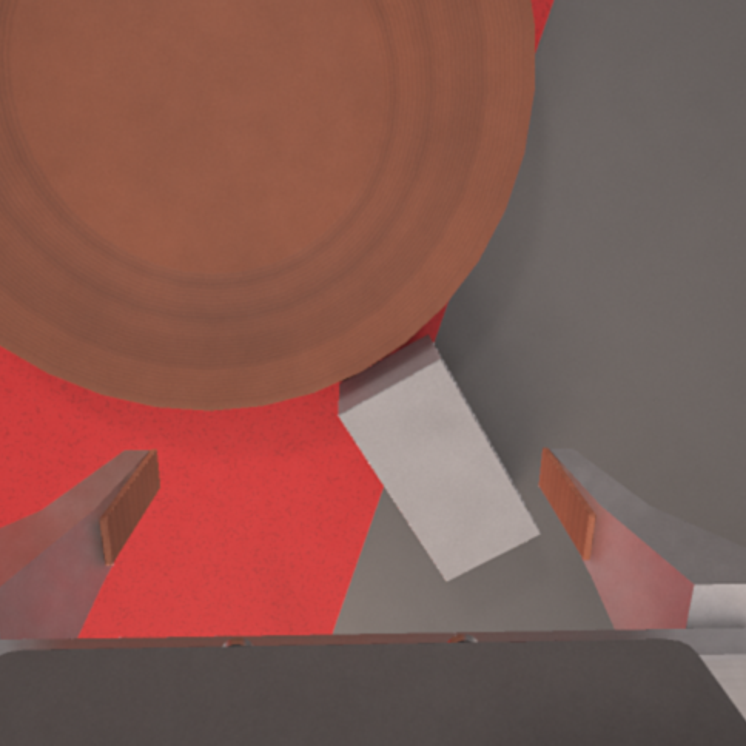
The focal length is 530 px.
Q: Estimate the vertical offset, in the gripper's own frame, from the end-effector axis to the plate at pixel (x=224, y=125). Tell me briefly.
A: Estimate: 0.096 meters up.
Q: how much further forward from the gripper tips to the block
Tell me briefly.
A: About 0.027 meters along the axis.
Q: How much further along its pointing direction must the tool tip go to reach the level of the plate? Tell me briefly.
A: 0.051 meters from the fingertips.
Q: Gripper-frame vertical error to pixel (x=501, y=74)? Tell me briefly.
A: I'd say 0.109 meters up.
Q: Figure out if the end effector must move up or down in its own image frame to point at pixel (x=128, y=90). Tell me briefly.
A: It has to go up to point at pixel (x=128, y=90).
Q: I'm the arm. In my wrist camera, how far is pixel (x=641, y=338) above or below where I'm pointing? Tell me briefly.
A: Go 0.019 meters up.
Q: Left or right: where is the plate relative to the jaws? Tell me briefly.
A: For the plate, it's left.
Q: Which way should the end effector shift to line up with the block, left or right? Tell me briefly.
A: Right, no doubt.
